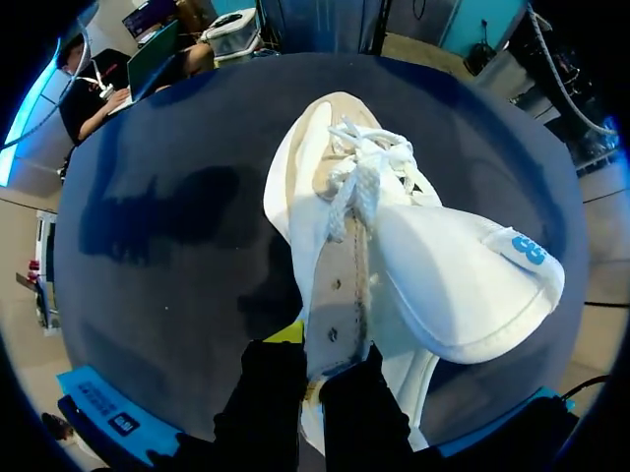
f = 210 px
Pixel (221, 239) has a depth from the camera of 212 millimeters.
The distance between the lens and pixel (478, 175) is 201 millimeters.
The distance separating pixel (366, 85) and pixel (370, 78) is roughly 20 millimeters.
